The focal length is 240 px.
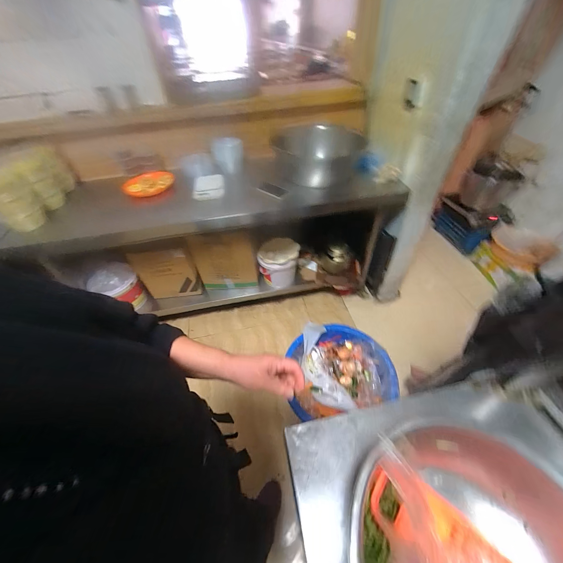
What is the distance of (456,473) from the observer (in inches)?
16.31

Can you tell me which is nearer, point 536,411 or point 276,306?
point 536,411

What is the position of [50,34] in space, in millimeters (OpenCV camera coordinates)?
(-1013, -1083, 1062)

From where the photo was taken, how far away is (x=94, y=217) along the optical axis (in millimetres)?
1197

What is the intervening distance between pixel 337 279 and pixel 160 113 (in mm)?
1366

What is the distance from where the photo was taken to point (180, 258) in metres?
1.36

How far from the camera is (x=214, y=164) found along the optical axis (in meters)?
1.36

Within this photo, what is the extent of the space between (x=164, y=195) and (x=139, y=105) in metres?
0.46

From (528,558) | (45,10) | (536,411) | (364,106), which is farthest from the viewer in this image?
(364,106)

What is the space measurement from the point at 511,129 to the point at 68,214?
2.81m

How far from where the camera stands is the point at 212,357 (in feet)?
1.29

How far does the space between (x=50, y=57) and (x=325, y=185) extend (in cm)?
137.1

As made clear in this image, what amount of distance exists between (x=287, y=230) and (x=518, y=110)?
69.21 inches

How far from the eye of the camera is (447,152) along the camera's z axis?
1.05m

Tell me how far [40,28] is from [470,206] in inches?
108.63

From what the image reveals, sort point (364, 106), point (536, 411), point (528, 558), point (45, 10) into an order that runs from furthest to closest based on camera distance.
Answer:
point (364, 106) → point (45, 10) → point (536, 411) → point (528, 558)

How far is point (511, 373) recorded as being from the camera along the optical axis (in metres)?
0.54

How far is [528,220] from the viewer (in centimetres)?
164.4

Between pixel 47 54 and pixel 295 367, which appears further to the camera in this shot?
pixel 47 54

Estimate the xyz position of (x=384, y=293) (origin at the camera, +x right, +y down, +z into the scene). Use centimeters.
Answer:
(73.9, 8.2, 172.8)

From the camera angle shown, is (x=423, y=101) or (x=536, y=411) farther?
(x=423, y=101)

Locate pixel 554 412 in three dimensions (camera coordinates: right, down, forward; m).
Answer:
(0.547, 0.262, 0.485)

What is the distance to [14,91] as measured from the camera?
1.11 metres
